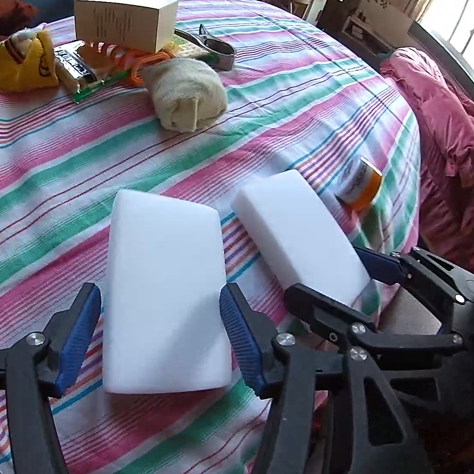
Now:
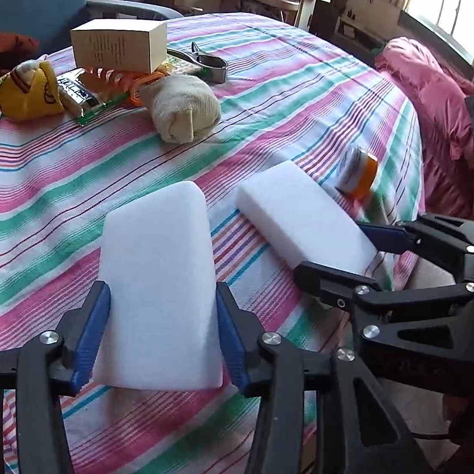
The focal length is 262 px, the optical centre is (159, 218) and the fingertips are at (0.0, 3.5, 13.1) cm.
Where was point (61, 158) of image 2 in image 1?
[52, 137]
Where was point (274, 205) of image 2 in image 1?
[273, 217]
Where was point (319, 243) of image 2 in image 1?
[314, 263]
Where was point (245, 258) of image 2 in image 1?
[238, 264]
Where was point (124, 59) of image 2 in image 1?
[129, 35]
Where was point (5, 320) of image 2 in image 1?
out of view
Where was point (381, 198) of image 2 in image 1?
[379, 211]
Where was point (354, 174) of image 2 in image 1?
[357, 186]
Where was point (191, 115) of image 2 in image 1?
[196, 104]
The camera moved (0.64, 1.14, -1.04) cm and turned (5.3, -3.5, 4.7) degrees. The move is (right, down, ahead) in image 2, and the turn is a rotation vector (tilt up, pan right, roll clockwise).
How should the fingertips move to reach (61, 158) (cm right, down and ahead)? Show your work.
Same point in image 1: (52, 137)
Lens distortion: too large to triangulate
Depth ≈ 20.6 cm
Right of the camera ≈ -8.2 cm
Down from the camera ≈ -5.1 cm
From the fingertips = (right, down, depth) - fingertips = (-8.2, -5.1, 20.6) - (0.0, 3.5, 13.1) = (-8.2, -8.6, 7.5) cm
Would closing now pinch that exact spot? no
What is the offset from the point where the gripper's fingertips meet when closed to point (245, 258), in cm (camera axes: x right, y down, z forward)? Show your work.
Same point in image 1: (238, 264)
Lens distortion: small
Without the rotation = (238, 264) rotated by (-5.3, 3.5, -4.7) degrees = (262, 283)
Disparity in y = 283 - 258 = 25 px
Pixels from centre = 283 - 218 = 65 px
Depth = (focal length * move down - pixels from centre * move ahead) / disparity = (262 * 1.14 - 65 * (-1.04)) / 25 = (298.68 - (-67.6)) / 25 = 366.28 / 25 = 14.7 cm
Right of the camera ≈ 5.0 cm
Down from the camera ≈ 2.4 cm
From the fingertips = (right, down, depth) - fingertips = (5.0, 2.4, 14.7) - (0.0, 3.5, 13.1) = (5.0, -1.1, 1.6) cm
Would closing now pinch that exact spot? no
